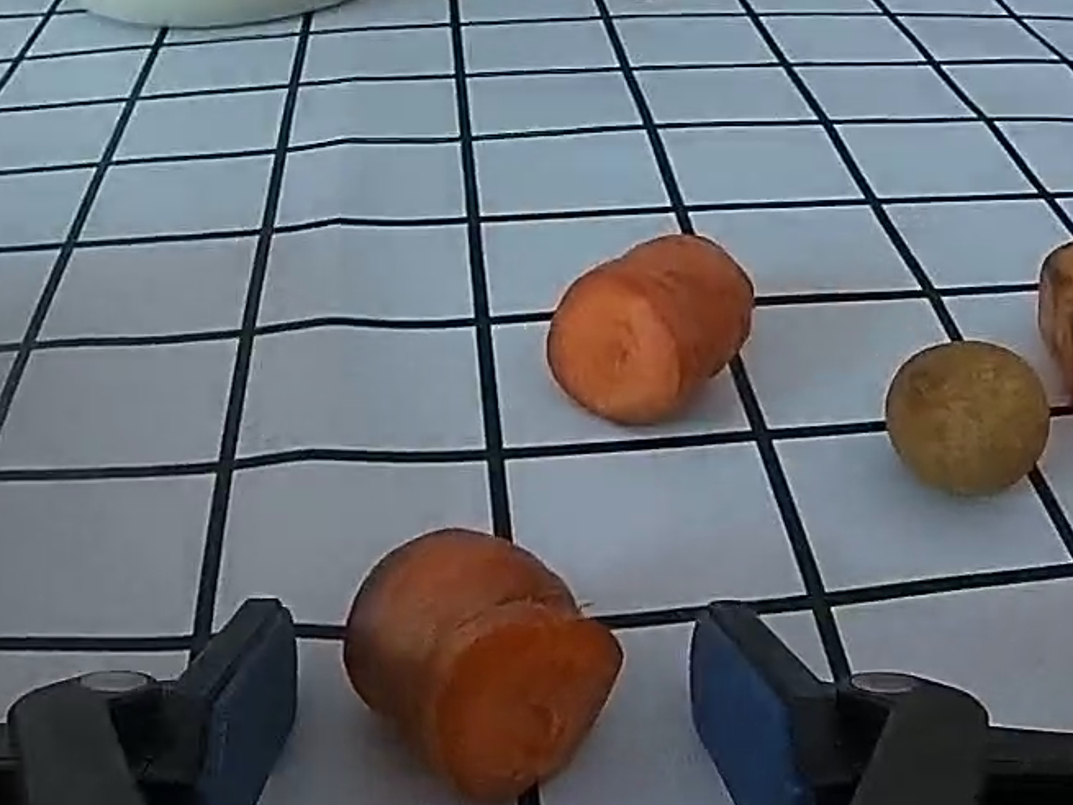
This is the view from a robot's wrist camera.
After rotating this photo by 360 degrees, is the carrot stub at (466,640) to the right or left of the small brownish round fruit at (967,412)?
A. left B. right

A

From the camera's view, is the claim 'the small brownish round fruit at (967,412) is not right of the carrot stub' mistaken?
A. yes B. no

A

